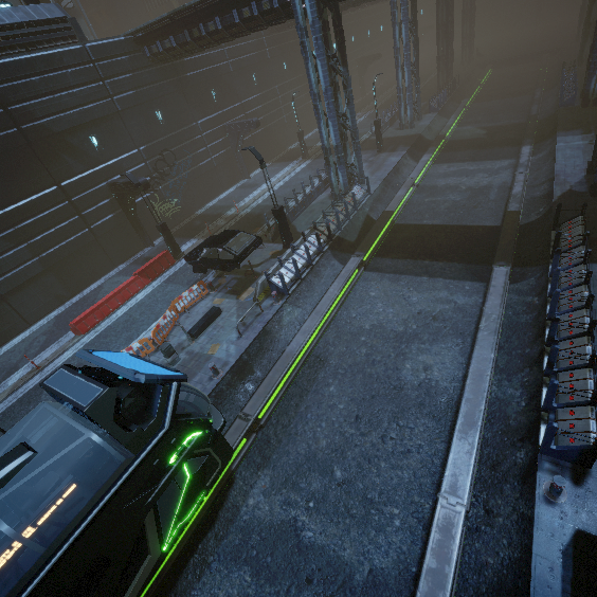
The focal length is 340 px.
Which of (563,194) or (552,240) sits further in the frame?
(563,194)

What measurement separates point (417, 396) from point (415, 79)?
31.5 meters

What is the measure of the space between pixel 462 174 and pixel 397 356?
17471mm

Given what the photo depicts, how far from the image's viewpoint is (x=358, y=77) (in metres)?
49.2

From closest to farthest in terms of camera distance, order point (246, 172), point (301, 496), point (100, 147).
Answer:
point (301, 496)
point (100, 147)
point (246, 172)

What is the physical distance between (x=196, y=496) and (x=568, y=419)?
9.68 meters

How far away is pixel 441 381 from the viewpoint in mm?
11534

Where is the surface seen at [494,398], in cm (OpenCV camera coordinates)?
(620, 315, 1047)

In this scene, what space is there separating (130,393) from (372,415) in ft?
24.6

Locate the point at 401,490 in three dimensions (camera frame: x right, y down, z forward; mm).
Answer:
(2867, 5312, 9288)

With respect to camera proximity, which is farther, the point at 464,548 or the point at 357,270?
the point at 357,270

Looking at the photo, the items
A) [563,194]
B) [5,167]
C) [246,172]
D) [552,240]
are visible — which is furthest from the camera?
[246,172]

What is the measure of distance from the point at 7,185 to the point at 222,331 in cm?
1475

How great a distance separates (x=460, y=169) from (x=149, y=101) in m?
22.9

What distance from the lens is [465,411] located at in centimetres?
976

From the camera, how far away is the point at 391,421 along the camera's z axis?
10912mm

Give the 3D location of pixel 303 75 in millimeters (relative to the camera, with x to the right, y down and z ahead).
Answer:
(596, -25247, 38297)

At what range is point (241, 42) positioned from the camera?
100ft

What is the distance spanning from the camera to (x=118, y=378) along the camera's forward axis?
7506 millimetres

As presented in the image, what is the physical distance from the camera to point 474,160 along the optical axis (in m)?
25.1

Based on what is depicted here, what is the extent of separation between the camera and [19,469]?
6.32 metres

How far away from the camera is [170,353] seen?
45.8 ft

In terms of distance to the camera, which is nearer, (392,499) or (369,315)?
(392,499)
